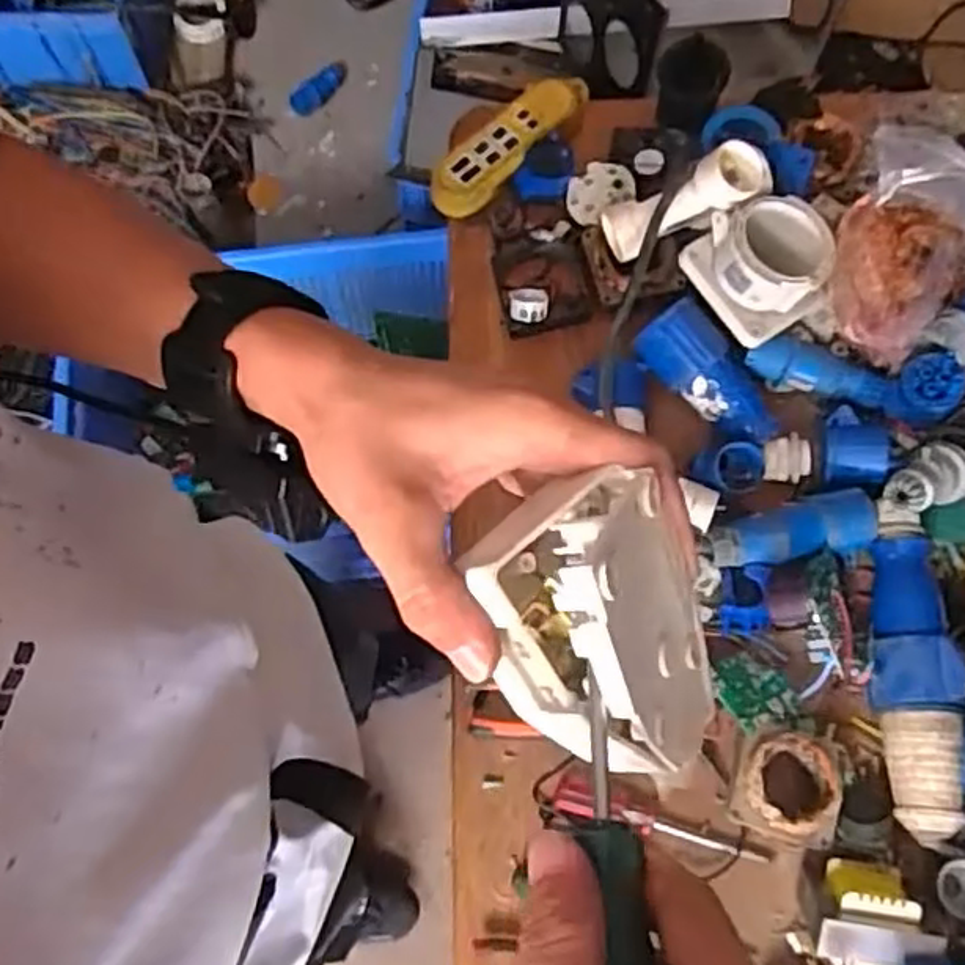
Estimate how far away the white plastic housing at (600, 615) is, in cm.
29.8
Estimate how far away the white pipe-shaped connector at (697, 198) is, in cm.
82.5
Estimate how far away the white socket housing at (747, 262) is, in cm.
82.0
